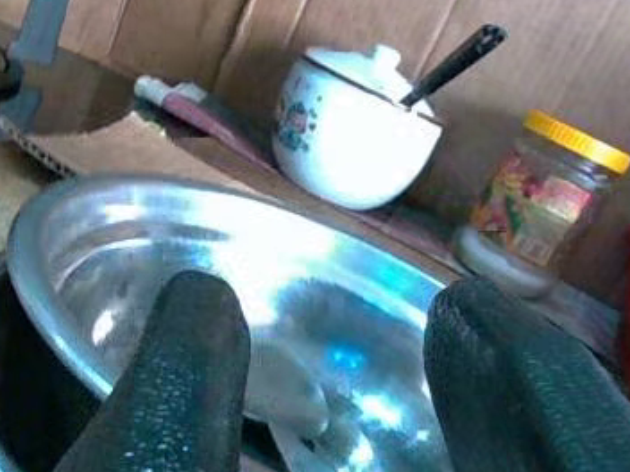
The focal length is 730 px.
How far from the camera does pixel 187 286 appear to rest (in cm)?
9.7

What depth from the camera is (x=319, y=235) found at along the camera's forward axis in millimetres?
234

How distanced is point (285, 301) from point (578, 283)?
39.6 centimetres

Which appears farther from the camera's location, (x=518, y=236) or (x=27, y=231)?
(x=518, y=236)

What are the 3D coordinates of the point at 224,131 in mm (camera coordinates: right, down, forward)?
(-68, -78, 539)

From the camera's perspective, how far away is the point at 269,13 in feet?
1.99

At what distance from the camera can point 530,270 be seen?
0.49 metres

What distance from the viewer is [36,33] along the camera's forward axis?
465 mm

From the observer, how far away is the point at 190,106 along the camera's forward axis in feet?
1.78

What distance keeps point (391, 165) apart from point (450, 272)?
0.268ft

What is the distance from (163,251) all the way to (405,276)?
0.08 meters

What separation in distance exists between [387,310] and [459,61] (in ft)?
0.79

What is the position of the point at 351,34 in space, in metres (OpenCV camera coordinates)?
(0.029, -0.162, 0.588)

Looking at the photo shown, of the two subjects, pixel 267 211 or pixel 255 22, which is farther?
pixel 255 22

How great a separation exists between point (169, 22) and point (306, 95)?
223 mm

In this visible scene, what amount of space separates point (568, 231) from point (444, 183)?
0.13 m

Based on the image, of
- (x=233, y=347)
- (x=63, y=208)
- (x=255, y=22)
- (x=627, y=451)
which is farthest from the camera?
(x=255, y=22)

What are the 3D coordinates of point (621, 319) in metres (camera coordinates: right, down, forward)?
(0.213, 0.058, 0.513)

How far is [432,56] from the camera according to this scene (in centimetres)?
57.3

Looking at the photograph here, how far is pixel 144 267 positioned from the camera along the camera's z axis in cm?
20.5

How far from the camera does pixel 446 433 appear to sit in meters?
0.10

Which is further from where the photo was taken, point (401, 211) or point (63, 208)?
point (401, 211)

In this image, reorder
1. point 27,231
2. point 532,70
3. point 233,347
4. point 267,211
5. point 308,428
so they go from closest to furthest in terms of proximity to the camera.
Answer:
point 233,347 → point 27,231 → point 308,428 → point 267,211 → point 532,70
